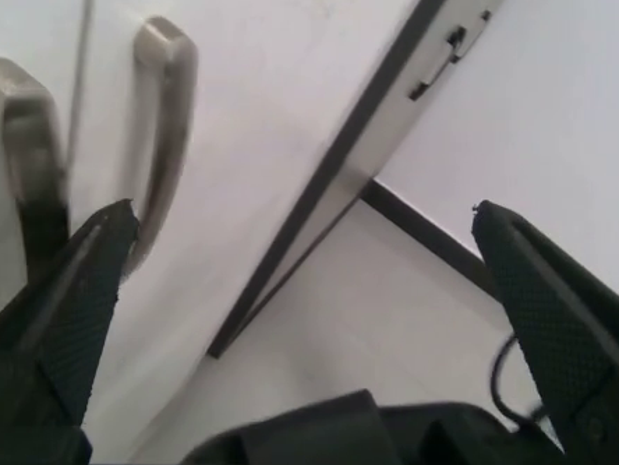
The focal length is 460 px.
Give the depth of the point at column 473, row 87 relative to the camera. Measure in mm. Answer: 912 mm.
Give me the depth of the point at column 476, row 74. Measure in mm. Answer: 898 mm.
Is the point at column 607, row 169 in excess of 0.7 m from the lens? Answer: Yes.
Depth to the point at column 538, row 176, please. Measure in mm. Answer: 955 mm.
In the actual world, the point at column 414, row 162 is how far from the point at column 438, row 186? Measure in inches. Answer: 3.0 in.
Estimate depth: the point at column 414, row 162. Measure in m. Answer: 1.041 m.
